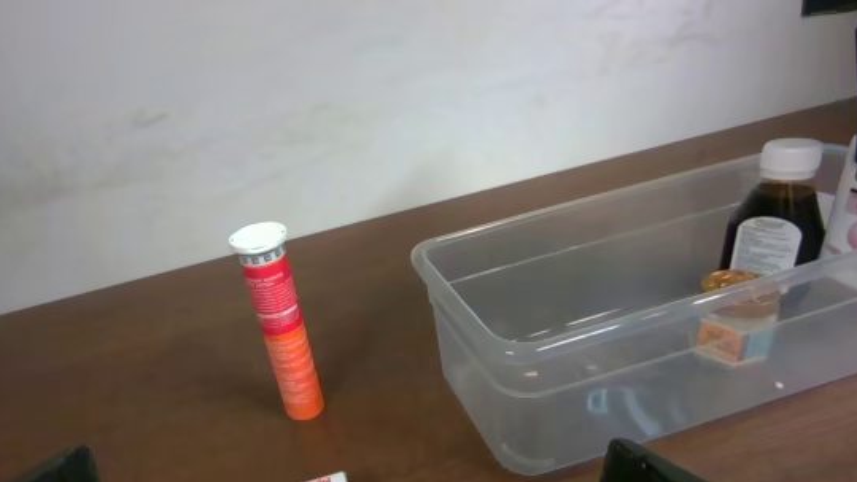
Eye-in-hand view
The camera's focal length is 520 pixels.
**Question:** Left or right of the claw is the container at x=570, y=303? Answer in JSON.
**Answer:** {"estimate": "right"}

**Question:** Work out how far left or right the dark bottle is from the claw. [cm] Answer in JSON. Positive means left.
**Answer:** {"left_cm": -28.6}

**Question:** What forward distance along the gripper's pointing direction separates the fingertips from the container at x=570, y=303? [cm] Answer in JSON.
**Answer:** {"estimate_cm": 27.1}

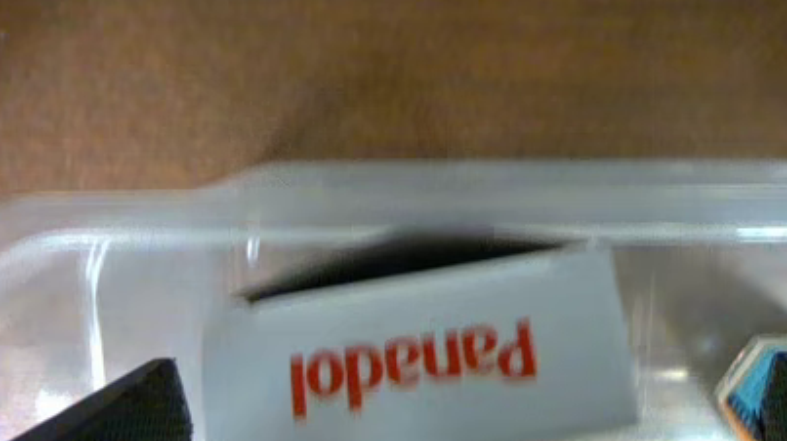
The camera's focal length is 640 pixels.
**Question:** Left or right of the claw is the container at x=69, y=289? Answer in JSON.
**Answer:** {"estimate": "left"}

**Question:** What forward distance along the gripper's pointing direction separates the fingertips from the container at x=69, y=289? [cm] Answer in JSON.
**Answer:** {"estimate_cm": 8.6}

